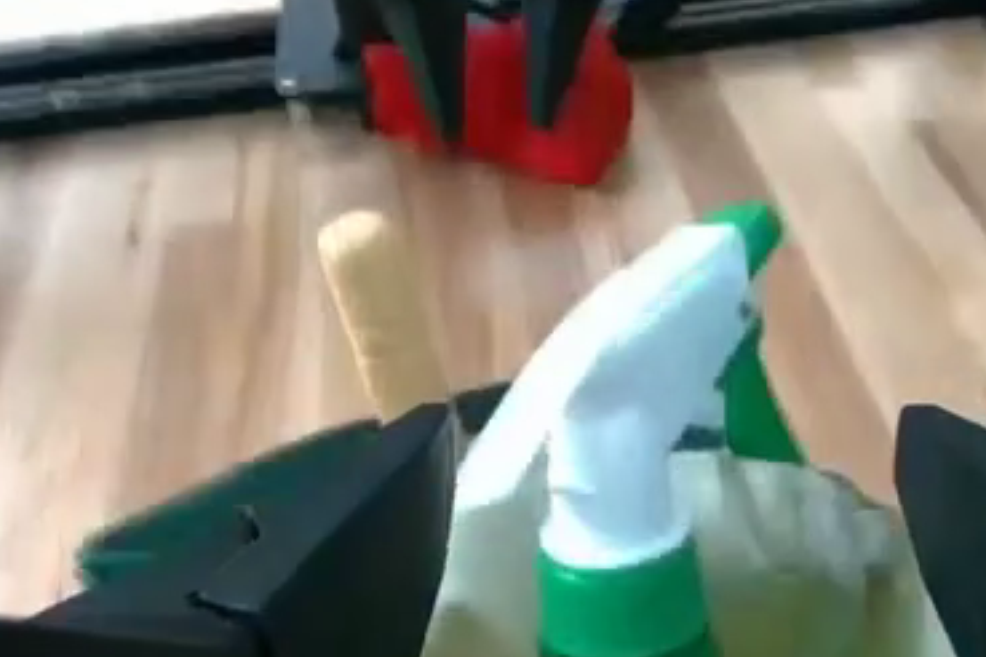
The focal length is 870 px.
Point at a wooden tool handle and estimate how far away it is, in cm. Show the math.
Position in the image: (378, 329)
Edge pixels: (346, 325), (421, 298)
Span in pixels = sqrt((421 - 346)^2 + (325 - 298)^2) = 80 px
Real span: about 1.5 cm
Distance from the camera = focal length * real span / span in pixels = 870 * 1.5 / 80 = 16.3 cm
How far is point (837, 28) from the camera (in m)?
0.540
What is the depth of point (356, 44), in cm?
47.2
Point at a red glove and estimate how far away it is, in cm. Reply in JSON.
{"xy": [570, 153], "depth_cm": 42.9}
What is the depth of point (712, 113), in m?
0.488
